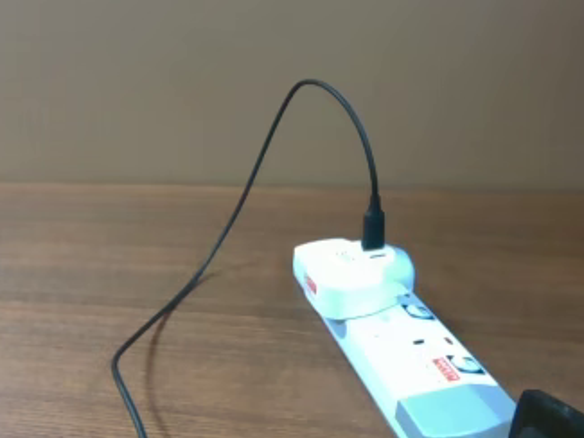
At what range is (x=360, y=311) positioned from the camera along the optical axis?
0.38m

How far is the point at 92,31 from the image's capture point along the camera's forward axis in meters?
0.56

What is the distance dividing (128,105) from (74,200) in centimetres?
11.6

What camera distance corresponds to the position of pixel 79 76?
0.59 metres

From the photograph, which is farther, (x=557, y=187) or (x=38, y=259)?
(x=557, y=187)

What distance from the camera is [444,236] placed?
0.53 meters

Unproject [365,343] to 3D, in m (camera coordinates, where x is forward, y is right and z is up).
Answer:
(0.362, 0.043, -0.075)

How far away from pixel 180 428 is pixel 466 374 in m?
0.16

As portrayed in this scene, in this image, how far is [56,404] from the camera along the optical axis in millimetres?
340

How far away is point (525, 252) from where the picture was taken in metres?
0.51

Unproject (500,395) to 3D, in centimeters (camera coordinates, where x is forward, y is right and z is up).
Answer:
(32.8, 11.1, -9.5)

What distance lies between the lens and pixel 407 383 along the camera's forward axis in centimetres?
33.1

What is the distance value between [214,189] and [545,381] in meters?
0.37

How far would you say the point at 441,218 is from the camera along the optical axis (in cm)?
56.3

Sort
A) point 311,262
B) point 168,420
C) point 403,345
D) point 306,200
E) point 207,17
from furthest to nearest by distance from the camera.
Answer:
point 306,200, point 207,17, point 311,262, point 403,345, point 168,420

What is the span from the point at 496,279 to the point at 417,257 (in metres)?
0.06

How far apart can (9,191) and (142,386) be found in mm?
365

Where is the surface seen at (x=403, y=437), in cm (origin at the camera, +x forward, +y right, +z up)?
(32.0, 5.8, -11.6)

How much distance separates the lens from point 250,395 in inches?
13.91

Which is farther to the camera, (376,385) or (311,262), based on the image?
(311,262)

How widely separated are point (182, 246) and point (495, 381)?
0.912 feet

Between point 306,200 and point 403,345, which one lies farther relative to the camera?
point 306,200

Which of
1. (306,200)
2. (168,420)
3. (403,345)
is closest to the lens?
(168,420)
